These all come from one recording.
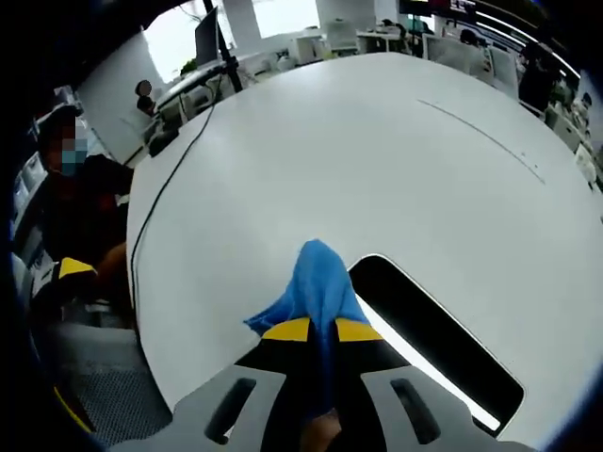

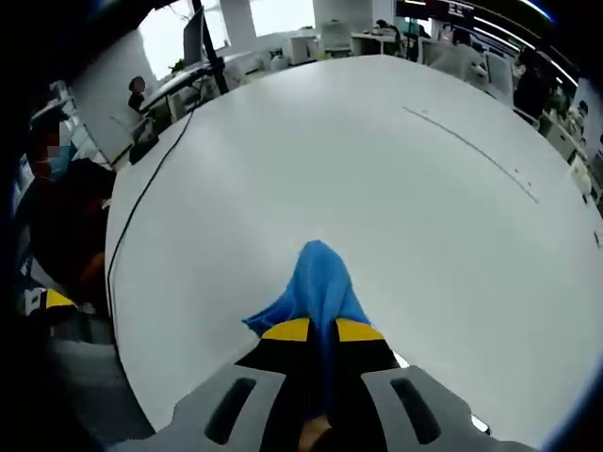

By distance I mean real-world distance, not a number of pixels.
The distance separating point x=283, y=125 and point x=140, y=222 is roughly 25.6 centimeters.
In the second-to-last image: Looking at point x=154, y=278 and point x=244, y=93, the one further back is point x=244, y=93.
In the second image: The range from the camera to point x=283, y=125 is 26.8 centimeters.
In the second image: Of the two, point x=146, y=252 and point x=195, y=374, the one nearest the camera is point x=195, y=374.
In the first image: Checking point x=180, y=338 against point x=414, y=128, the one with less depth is point x=180, y=338.
